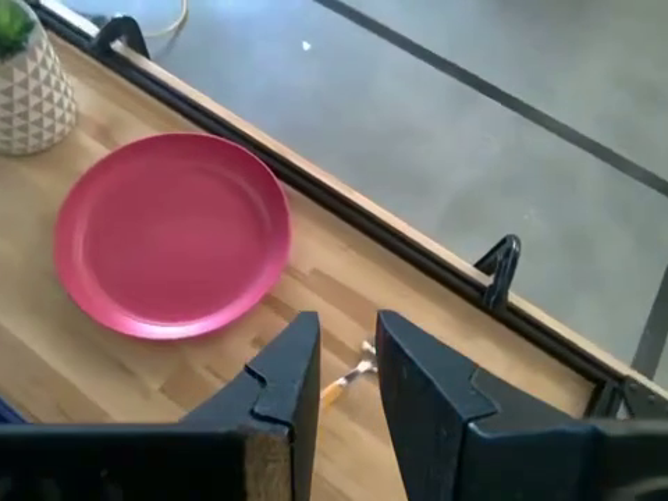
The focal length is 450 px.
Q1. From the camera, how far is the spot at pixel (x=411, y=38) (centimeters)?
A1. Around 195.4 centimeters.

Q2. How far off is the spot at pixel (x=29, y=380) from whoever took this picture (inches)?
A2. That's 16.9 inches.

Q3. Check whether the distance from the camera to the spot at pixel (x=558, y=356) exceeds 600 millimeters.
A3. No.

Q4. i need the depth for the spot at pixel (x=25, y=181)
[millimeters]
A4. 517 millimeters.

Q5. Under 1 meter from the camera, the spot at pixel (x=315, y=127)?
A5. No.

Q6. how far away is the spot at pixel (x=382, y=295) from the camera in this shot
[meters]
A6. Maybe 0.517 meters.

